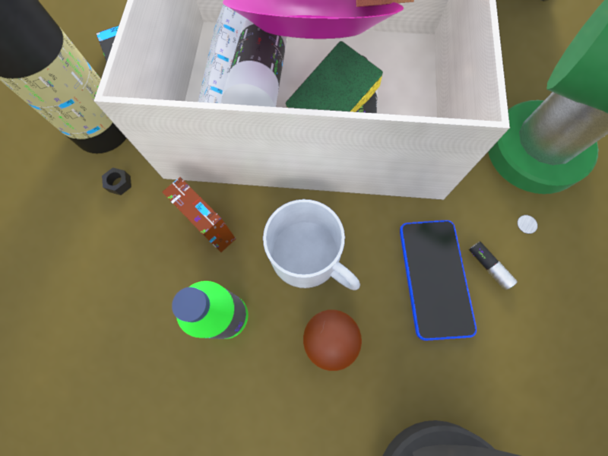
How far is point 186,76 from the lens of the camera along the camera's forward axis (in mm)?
542

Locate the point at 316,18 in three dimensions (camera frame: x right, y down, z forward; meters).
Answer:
(0.011, -0.190, 0.316)

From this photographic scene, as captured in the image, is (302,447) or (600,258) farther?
(600,258)

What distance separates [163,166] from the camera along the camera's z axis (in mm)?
466

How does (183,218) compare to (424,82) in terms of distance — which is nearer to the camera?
(183,218)

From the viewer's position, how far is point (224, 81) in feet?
1.48

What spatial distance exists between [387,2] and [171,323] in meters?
0.47

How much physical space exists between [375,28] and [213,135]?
1.206ft

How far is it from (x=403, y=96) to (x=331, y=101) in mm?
159

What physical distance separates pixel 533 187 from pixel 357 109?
10.26 inches

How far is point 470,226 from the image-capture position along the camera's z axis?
47.3cm

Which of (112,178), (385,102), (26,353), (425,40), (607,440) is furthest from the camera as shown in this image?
(425,40)

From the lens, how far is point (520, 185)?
0.48 metres

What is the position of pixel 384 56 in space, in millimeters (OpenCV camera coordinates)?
(131, -277, 563)

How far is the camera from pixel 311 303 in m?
0.45

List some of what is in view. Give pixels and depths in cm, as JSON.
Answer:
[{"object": "box", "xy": [200, 213], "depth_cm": 39.6}, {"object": "bottle", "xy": [210, 311], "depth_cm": 32.2}, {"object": "nut", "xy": [114, 175], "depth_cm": 49.8}, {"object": "ball", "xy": [332, 340], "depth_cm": 36.7}]

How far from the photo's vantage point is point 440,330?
1.390 ft

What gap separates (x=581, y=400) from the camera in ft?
1.32
